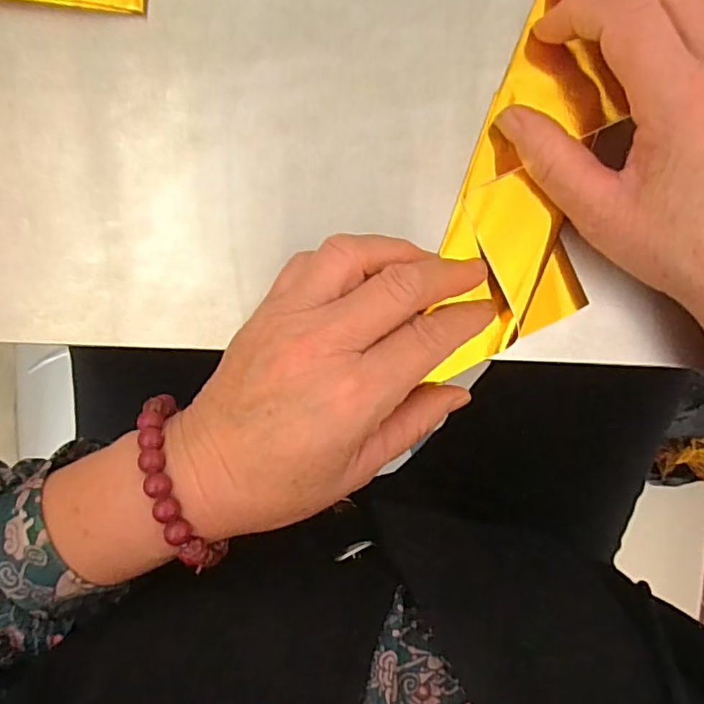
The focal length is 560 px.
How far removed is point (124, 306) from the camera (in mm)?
254

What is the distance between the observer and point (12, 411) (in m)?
0.975

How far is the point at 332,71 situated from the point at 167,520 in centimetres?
20.4

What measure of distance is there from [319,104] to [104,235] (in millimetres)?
112

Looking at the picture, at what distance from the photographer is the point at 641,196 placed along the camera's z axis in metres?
0.224

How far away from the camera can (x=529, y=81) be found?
259 millimetres

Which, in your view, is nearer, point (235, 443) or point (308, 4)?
point (235, 443)

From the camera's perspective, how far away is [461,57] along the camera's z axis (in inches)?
10.12

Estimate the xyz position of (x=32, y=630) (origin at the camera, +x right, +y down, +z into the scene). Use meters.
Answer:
(-0.135, 0.117, 0.229)

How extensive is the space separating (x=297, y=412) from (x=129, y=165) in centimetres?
13.8

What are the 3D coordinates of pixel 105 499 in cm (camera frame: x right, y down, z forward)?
(-10.0, 5.9, 22.2)

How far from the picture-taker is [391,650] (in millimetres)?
209

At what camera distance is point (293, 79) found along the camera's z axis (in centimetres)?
25.4

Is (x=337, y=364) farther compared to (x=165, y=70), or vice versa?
(x=165, y=70)

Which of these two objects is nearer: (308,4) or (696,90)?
(696,90)

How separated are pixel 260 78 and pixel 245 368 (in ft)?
0.433

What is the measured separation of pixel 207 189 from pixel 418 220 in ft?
0.317

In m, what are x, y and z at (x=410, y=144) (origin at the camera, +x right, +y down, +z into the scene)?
(0.025, -0.094, 0.260)

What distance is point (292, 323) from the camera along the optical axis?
219mm

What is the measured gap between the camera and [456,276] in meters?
0.240
